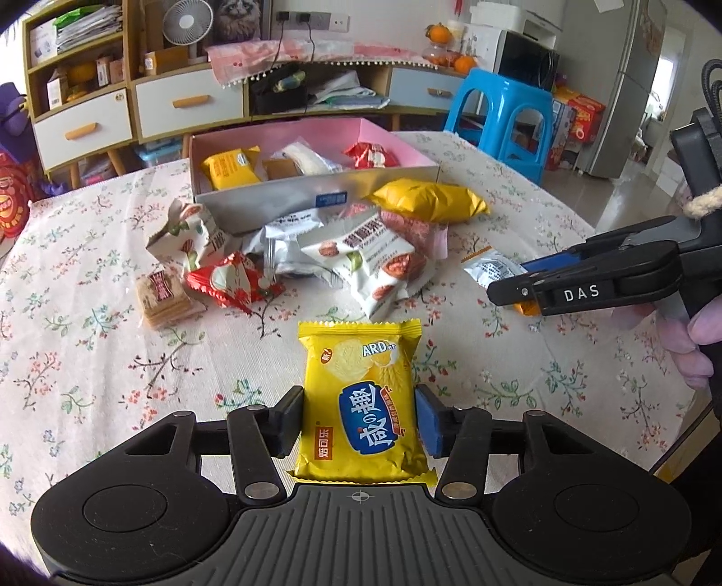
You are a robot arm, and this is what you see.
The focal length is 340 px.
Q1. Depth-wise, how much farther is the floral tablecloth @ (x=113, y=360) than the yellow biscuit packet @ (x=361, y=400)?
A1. about 4.9 cm

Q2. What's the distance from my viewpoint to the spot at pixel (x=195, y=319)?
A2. about 22.3 cm

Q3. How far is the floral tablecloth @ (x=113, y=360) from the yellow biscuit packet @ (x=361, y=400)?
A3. about 18.2 cm

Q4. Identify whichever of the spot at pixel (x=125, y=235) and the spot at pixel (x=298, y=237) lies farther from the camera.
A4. the spot at pixel (x=125, y=235)

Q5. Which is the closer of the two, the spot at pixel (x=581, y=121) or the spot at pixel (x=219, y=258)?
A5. the spot at pixel (x=219, y=258)

